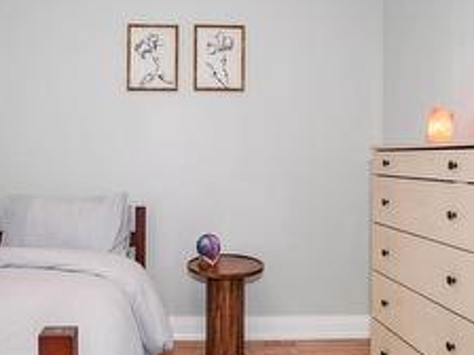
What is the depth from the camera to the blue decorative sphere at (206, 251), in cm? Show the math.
Edge pixels: (209, 233), (209, 265)
Actual size across the line of sight ≈ 18.8 cm
Size in the image = 265 - 233 = 32 px
Focal length ≈ 470 px
Depth = focal length × actual size / size in the image = 470 × 18.8 / 32 = 276.1 cm
